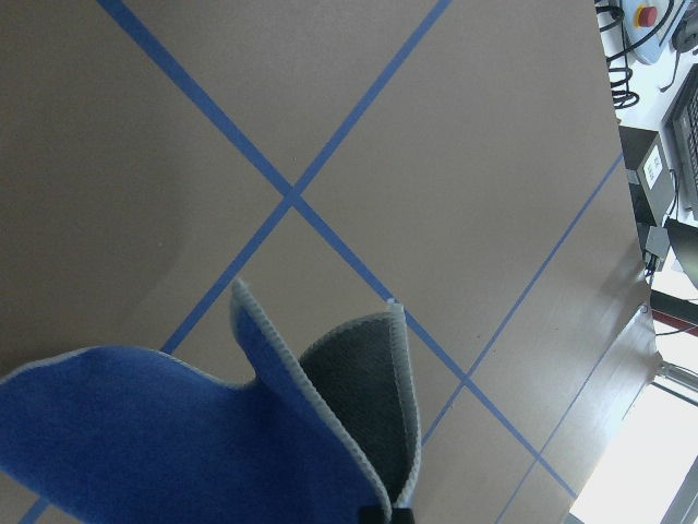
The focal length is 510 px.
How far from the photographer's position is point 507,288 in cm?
65.1

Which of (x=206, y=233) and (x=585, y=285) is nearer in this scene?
(x=206, y=233)

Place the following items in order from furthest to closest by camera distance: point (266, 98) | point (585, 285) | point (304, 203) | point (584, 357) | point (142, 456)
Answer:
point (584, 357) > point (585, 285) > point (304, 203) > point (266, 98) > point (142, 456)

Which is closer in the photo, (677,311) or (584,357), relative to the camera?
(584,357)

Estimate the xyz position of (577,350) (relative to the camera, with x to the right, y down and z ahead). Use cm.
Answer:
(39.7, 15.0, 88.4)

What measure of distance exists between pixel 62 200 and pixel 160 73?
0.303ft

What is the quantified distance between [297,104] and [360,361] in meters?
0.208

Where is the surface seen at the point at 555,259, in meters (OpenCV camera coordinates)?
(0.288, -0.008, 0.708)

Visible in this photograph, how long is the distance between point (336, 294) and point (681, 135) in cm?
97.5

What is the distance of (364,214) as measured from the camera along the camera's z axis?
444mm

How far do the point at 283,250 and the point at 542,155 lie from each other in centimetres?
36.1

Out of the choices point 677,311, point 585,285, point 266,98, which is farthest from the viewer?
point 677,311

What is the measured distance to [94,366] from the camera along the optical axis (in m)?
0.313

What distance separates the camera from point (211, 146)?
33.3 cm

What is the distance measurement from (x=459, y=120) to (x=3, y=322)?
396 millimetres

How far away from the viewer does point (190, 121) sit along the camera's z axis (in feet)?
1.045

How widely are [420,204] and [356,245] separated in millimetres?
82

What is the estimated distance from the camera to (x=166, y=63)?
0.298m

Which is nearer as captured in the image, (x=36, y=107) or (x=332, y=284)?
(x=36, y=107)

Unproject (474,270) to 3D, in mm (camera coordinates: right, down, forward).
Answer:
(145, 6, 587)

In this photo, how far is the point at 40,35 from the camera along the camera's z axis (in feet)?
0.837

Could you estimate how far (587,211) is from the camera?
721 mm

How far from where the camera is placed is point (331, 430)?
19.3cm
